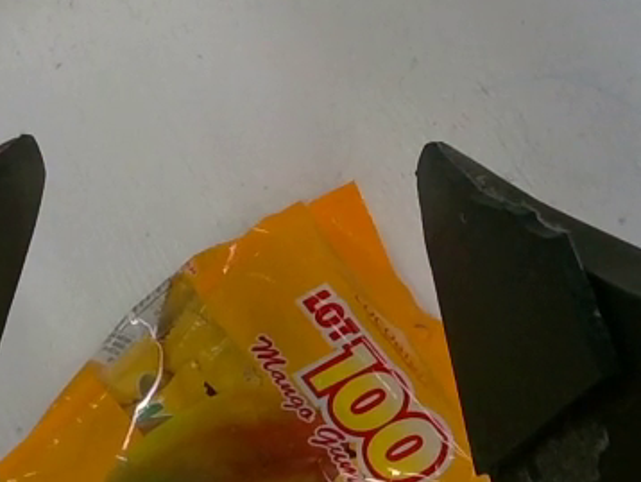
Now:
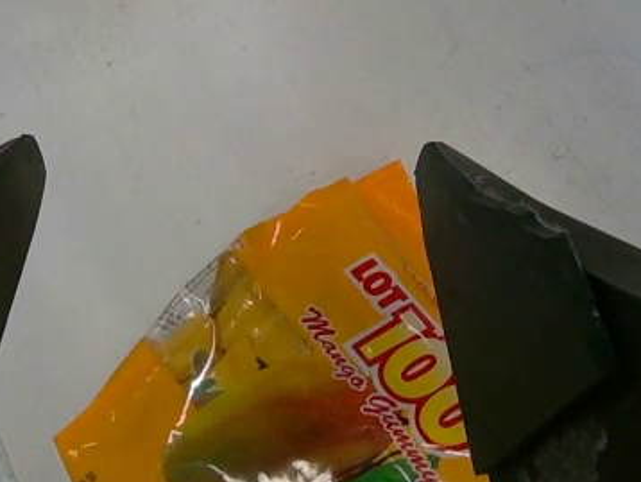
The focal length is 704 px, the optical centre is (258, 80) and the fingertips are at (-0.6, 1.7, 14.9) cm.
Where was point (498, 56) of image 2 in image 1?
[456, 76]
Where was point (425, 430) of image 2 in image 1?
[372, 463]
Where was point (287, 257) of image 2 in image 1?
[239, 284]
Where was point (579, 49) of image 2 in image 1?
[535, 72]
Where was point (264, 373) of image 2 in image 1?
[212, 400]
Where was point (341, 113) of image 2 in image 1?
[296, 129]
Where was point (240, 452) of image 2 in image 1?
[186, 480]
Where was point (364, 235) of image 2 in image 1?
[317, 264]
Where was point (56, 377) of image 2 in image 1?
out of view
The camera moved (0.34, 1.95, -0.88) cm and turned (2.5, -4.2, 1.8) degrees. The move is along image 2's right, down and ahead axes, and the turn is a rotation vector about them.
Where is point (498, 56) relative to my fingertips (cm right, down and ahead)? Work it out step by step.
Same point in image 1: (456, 76)
Lens distortion: small
With the camera's turn undone = (456, 76) rotated by (-2.5, 4.2, -1.8) degrees = (513, 100)
Shift in y = 100 - 56 = 44 px
Pixels from centre = 100 - 80 = 20 px
Depth = (focal length × move down - pixels from centre × move ahead) / shift = (704 × 1.95 - 20 × (-0.88)) / 44 = (1372.8 - (-17.6)) / 44 = 1390.4 / 44 = 31.6 cm
Right of the camera = (x - centre x) × depth / focal length = (498 - 258) × 31.6 / 704 = 10.8 cm
Down from the camera = (y - centre y) × depth / focal length = (56 - 80) × 31.6 / 704 = -1.1 cm
Offset = (right, down, depth) - fingertips = (10.8, -1.1, 31.6) - (-0.6, 1.7, 14.9) = (11.4, -2.8, 16.7) cm
Would closing now pinch that exact spot? no
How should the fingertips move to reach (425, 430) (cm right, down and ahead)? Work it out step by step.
Same point in image 1: (372, 463)
Lens distortion: small
With the camera's turn undone = (372, 463) rotated by (-2.5, 4.2, -1.8) degrees = (442, 505)
Shift in y = 505 - 430 = 75 px
Pixels from centre = 505 - 80 = 425 px
Depth = (focal length × move down - pixels from centre × move ahead) / shift = (704 × 1.95 - 425 × (-0.88)) / 75 = (1372.8 - (-374)) / 75 = 1746.8 / 75 = 23.3 cm
Right of the camera = (x - centre x) × depth / focal length = (425 - 258) × 23.3 / 704 = 5.5 cm
Down from the camera = (y - centre y) × depth / focal length = (430 - 80) × 23.3 / 704 = 11.6 cm
Offset = (right, down, depth) - fingertips = (5.5, 11.6, 23.3) - (-0.6, 1.7, 14.9) = (6.1, 9.9, 8.4) cm
Would closing now pinch that exact spot? no
